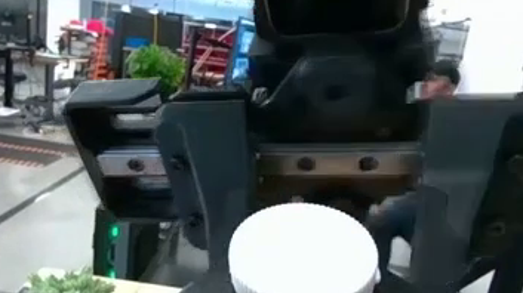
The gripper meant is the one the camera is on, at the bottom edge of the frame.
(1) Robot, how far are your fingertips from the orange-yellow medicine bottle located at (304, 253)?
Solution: ~26 millimeters.
